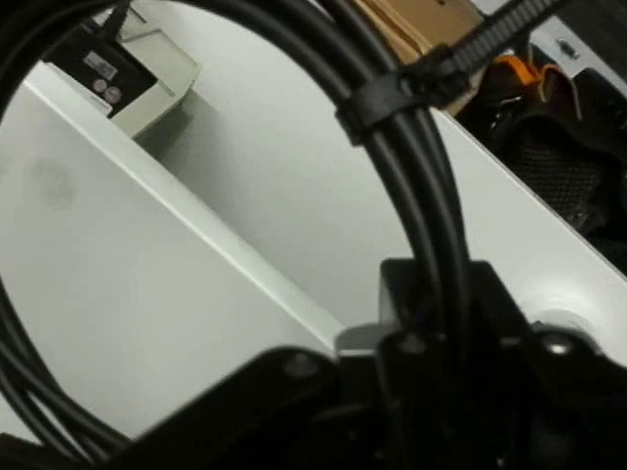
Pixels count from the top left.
line length the coil @ 415,182 to point 475,278 (centimeters) = 2.9
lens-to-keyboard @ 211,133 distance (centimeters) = not visible
point 73,230 depth estimate (centimeters) = 29.9
point 12,156 distance from viewpoint (centimeters) = 29.6
